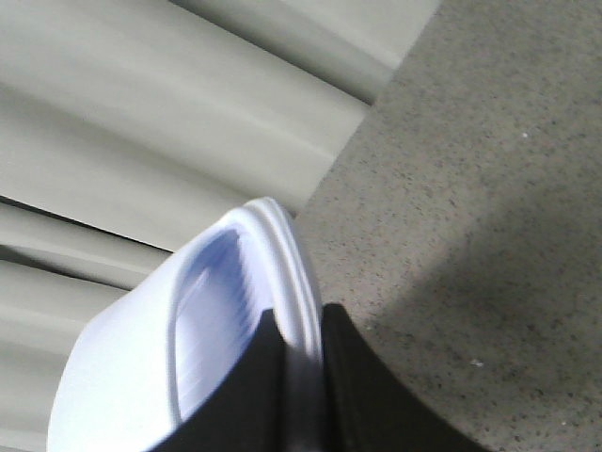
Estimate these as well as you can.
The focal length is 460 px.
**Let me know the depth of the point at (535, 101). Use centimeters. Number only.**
31.3

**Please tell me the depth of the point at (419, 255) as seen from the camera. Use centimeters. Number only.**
35.6

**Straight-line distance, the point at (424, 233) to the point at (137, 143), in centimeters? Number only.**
32.4

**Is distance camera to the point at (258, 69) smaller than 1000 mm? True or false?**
true

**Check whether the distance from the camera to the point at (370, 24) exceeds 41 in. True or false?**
false

